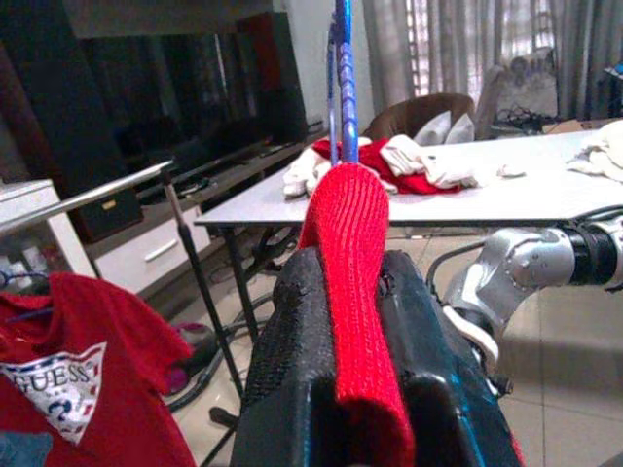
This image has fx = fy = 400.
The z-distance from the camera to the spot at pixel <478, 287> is 381 millimetres.
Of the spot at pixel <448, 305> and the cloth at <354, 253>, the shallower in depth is the cloth at <354, 253>.
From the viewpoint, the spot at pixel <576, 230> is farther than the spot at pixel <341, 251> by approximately 322 millimetres.
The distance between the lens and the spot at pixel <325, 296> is 68 millimetres.
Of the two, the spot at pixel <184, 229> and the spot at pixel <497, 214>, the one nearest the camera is the spot at pixel <497, 214>.
